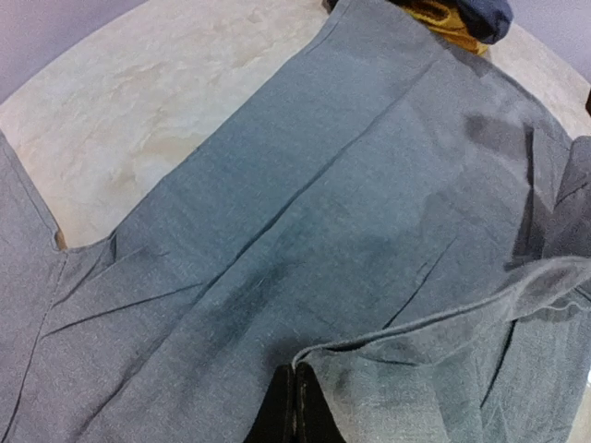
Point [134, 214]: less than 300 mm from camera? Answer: yep
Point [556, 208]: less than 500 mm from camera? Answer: yep
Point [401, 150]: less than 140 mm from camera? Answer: nope
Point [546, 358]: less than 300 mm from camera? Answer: yep
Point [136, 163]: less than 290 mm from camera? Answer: yep
